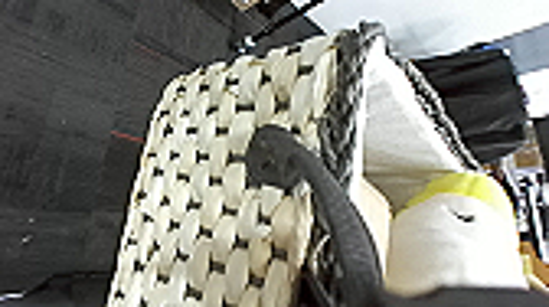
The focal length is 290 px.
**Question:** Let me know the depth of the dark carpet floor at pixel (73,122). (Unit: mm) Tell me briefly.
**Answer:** The distance from the camera to the dark carpet floor at pixel (73,122) is 801 mm.

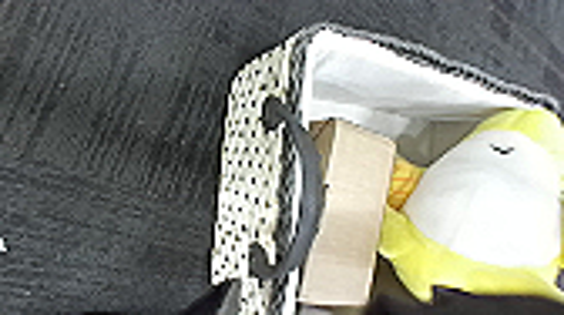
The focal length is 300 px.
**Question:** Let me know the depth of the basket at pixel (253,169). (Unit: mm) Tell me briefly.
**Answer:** The distance from the camera to the basket at pixel (253,169) is 292 mm.

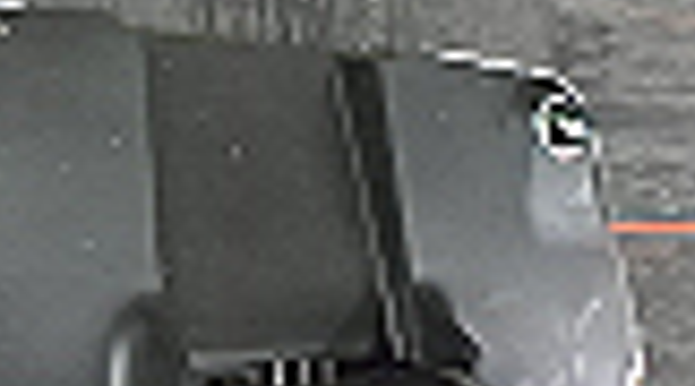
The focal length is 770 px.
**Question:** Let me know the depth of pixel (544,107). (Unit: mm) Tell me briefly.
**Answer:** The distance from the camera to pixel (544,107) is 672 mm.

